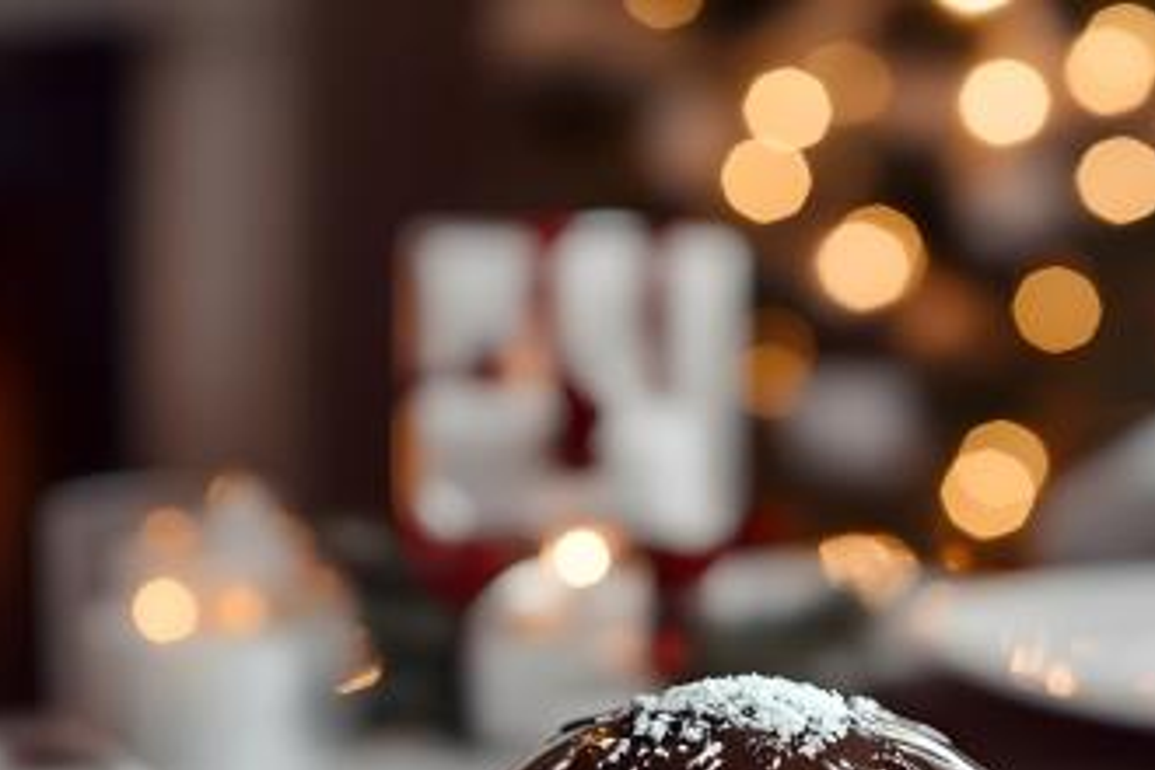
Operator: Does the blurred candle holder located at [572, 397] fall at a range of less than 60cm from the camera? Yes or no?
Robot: No
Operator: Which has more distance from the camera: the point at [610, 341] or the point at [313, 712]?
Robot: point at [610, 341]
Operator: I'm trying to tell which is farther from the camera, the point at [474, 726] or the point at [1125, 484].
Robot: point at [1125, 484]
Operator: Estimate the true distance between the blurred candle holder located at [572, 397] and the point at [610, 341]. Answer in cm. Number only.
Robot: 10
